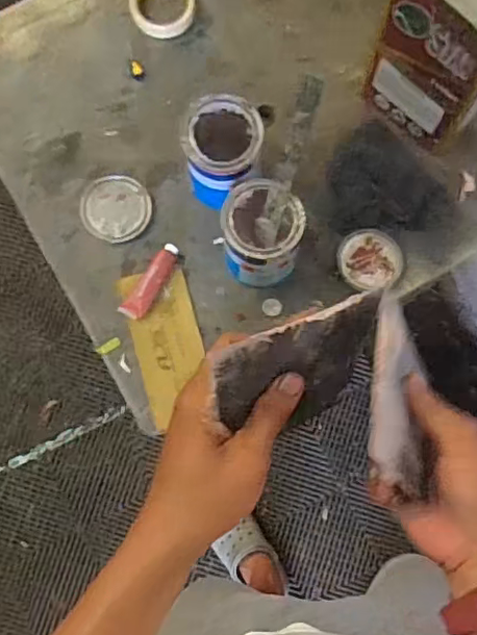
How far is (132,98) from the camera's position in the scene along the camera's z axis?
37.74 inches

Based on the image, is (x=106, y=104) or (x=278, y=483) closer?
(x=106, y=104)

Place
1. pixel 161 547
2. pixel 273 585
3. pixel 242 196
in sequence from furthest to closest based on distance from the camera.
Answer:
pixel 273 585, pixel 242 196, pixel 161 547

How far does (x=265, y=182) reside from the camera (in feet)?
2.647

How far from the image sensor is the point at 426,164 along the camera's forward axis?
0.921 meters

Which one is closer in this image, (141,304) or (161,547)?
(161,547)

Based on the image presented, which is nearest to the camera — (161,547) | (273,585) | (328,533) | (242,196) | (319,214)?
(161,547)

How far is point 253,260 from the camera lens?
0.792 metres

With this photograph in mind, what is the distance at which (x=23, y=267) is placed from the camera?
5.148ft

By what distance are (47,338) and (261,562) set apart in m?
0.751

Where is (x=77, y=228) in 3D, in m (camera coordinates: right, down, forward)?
(-0.228, -0.122, 0.897)

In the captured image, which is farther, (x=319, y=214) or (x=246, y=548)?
(x=246, y=548)

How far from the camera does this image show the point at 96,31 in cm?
98.7

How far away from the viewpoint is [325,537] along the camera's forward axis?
4.549 feet

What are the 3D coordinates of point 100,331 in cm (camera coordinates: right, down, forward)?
(-19.6, 2.4, 87.2)

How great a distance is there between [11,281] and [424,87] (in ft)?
3.643

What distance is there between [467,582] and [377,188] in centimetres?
60.4

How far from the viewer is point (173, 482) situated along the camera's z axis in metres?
0.356

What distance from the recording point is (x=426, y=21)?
0.749 metres

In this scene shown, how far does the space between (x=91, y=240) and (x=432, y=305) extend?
1.047 metres

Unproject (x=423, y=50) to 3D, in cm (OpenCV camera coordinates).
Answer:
(23.3, -32.8, 79.5)

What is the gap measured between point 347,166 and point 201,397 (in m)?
0.593

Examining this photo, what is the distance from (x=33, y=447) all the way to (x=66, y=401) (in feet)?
0.450
